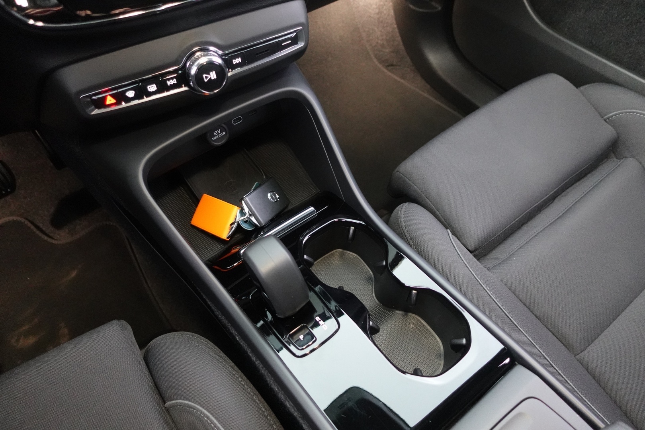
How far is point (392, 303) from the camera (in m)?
0.43
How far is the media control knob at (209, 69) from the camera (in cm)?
42.3
